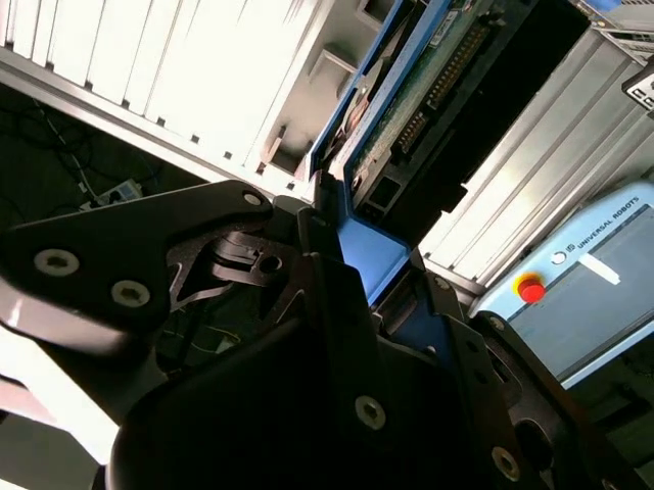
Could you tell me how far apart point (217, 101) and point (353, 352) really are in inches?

16.3 in.

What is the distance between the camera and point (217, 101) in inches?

17.1 in.

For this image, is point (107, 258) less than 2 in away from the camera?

Nope.

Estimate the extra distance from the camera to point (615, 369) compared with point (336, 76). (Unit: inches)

55.1 in.

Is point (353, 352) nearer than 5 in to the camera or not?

Yep.

